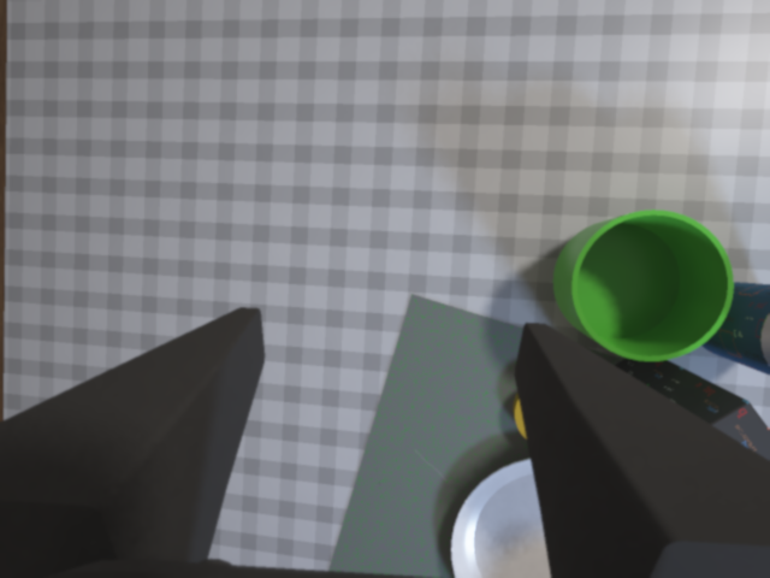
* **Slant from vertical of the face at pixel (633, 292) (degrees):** 90
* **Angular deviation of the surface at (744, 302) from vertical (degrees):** 0
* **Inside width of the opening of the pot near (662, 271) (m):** 0.103
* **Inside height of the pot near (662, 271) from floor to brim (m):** 0.087
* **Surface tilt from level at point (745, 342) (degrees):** 90
